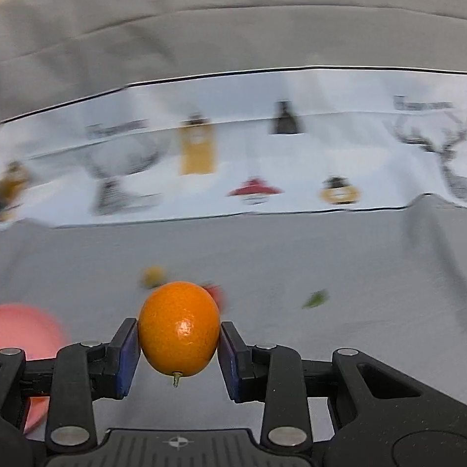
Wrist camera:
Tell me how wide the orange kumquat seen at column 178, row 329 is. Measure in metres. Round it.
Answer:
0.03
Can you estimate how far the pink plate seen at column 5, row 331 is from the orange kumquat seen at column 178, row 329? Measure in metres. Round it.
Answer:
0.36
The pink plate seen at column 5, row 331 or the orange kumquat seen at column 178, row 329: which one is farther away from the camera?
Answer:
pink plate
